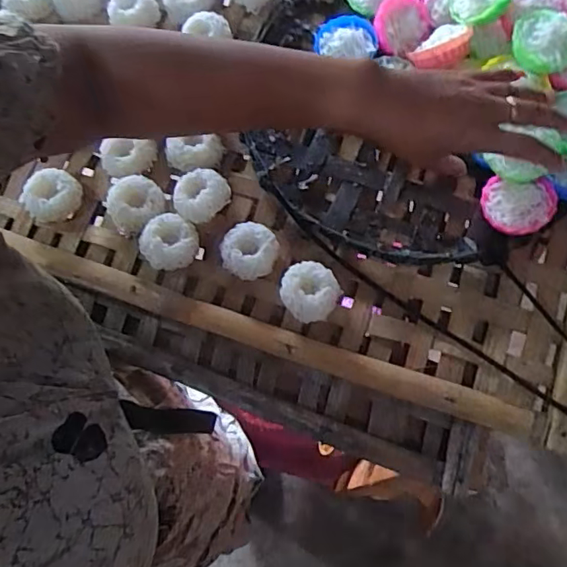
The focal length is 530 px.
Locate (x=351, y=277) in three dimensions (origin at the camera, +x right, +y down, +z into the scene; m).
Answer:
(0.065, -0.006, 0.504)

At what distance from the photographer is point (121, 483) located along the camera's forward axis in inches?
13.41

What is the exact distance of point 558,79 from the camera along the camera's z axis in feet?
1.602

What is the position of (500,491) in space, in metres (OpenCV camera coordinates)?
(0.550, 0.528, 1.348)

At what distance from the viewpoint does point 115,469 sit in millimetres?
341

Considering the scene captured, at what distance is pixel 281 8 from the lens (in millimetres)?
569

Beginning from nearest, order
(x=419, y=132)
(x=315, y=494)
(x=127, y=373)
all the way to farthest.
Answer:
(x=419, y=132) < (x=127, y=373) < (x=315, y=494)

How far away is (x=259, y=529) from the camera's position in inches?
53.17

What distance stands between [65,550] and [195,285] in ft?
0.855

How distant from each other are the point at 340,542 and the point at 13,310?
49.45 inches

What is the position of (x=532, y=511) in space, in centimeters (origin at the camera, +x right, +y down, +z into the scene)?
(62.1, 57.0, 132.7)

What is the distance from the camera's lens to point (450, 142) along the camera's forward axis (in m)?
0.415

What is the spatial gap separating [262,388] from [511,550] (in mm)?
1123

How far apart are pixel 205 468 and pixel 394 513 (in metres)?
0.965

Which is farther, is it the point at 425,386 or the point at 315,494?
the point at 315,494

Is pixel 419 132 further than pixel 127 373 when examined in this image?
No

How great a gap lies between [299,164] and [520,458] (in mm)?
1247

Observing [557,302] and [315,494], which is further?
[315,494]

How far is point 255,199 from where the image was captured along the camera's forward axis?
0.522m

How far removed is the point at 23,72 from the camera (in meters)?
0.311

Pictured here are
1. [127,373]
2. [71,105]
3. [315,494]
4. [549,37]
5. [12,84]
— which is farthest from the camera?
[315,494]

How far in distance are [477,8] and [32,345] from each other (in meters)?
0.473

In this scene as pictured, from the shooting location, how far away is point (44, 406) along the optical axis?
31.3cm
